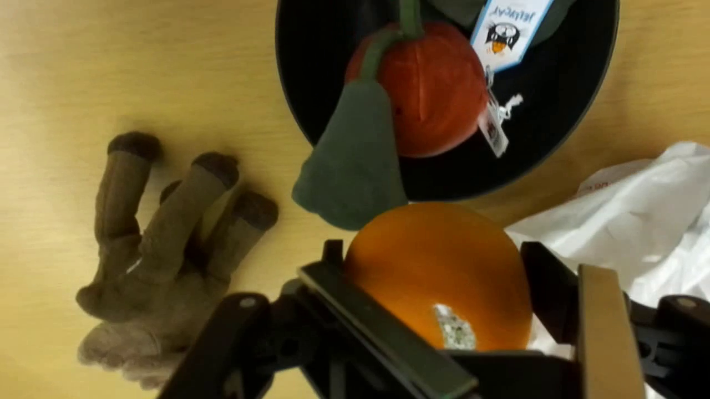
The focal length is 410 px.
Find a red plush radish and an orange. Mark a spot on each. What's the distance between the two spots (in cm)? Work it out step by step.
Red plush radish: at (437, 105), depth: about 21.5 cm
Orange: at (437, 260), depth: about 13.1 cm
Offset across the image: about 7.2 cm
Depth offset = 21.5 - 13.1 = 8.4 cm
Total distance = sqrt(offset across the image^2 + depth offset^2) = sqrt(7.2^2 + 8.4^2) = 11.1 cm
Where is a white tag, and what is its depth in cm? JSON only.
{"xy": [507, 33], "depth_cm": 25.5}
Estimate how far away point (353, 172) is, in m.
0.200
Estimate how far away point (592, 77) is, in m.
0.250
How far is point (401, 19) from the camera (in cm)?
21.0
